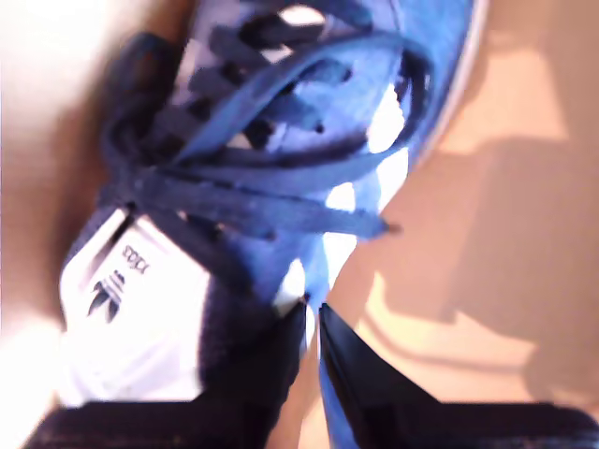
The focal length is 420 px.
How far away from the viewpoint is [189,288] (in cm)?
10.8

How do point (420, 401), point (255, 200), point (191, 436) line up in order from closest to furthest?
1. point (191, 436)
2. point (420, 401)
3. point (255, 200)

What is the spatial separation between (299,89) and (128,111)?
2.28 inches

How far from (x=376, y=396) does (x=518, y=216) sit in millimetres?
108

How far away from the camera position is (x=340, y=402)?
3.59 inches

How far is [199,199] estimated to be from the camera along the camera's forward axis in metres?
0.109

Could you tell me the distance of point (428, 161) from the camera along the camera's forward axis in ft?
0.543

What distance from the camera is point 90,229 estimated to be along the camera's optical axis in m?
0.121

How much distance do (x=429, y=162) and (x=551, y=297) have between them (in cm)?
6.7

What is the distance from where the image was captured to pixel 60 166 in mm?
136

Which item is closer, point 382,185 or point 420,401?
point 420,401

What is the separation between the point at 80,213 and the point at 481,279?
0.148 metres

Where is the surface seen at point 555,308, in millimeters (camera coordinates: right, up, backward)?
(93, -31, -159)

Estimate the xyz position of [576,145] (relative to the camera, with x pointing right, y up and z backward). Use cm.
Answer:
(9.5, 2.8, -15.0)

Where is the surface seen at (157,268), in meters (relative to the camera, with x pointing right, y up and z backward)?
(-0.038, -0.012, -0.111)

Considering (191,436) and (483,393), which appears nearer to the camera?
(191,436)

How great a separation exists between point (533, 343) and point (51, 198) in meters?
0.178

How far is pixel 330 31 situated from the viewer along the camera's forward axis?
0.113 meters

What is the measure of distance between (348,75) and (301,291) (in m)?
0.061

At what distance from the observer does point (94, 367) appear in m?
0.123

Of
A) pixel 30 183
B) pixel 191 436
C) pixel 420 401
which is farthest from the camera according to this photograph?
pixel 30 183

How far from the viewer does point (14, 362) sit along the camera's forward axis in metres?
0.148

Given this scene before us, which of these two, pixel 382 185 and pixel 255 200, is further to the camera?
pixel 382 185
